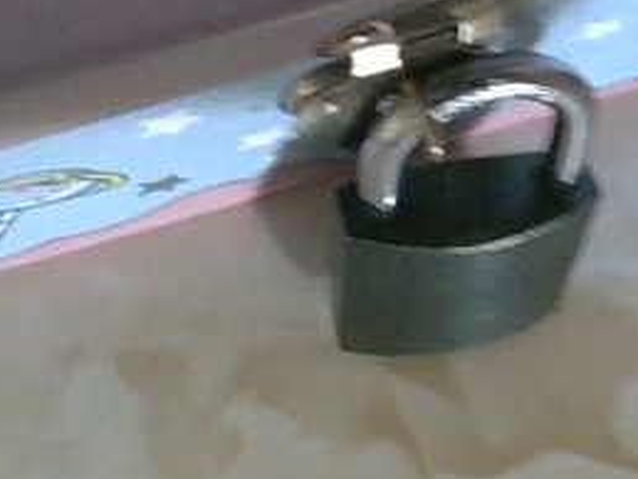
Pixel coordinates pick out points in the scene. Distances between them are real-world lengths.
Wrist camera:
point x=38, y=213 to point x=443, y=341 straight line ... 5.4 centimetres.
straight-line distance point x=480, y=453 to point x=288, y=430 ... 2.7 centimetres.
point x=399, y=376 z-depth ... 13.9 centimetres.
